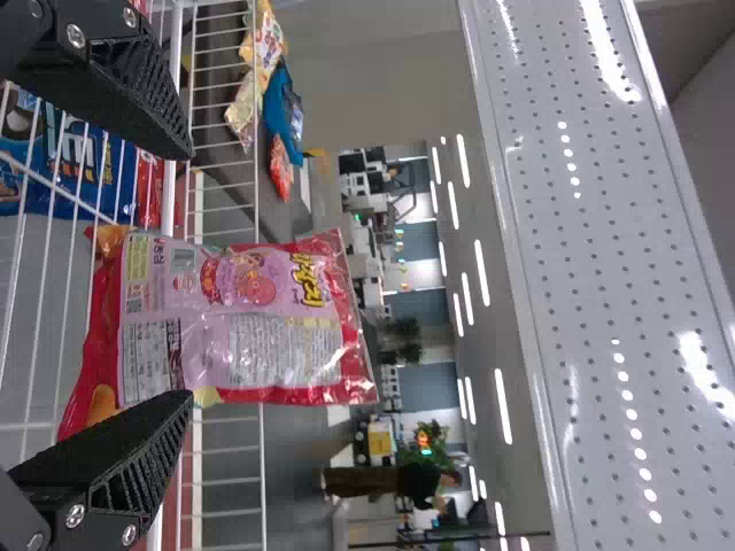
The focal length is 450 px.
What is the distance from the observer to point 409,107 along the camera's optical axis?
222.0 centimetres

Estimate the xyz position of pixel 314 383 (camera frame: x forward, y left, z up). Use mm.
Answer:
(382, 49, -94)

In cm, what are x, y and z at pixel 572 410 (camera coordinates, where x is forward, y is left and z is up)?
(38.8, -17.2, -11.9)

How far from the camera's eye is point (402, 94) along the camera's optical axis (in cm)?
213.0

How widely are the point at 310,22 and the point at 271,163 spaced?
71.1 centimetres

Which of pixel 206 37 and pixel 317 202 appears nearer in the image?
pixel 206 37

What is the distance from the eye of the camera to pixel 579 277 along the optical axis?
0.417 metres

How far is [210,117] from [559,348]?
3.343 ft

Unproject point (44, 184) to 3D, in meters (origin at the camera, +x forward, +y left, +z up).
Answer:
(0.396, 0.290, 0.079)

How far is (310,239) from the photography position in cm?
45.9

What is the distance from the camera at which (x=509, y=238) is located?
1.435 ft

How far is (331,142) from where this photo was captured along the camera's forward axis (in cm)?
245.0

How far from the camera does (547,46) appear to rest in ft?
1.624

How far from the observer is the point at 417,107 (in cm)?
222.6

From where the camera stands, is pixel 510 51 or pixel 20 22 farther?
pixel 510 51

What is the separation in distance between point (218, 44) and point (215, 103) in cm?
22.9

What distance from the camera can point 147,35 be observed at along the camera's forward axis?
0.129 metres

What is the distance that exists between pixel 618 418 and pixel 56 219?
0.534 m

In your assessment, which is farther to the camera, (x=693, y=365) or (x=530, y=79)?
(x=530, y=79)

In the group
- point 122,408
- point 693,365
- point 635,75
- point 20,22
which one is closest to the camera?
point 20,22

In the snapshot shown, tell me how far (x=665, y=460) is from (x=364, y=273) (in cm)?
798.8

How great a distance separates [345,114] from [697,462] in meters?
2.124

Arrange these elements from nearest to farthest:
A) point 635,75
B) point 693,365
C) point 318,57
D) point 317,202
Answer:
point 693,365 → point 635,75 → point 318,57 → point 317,202
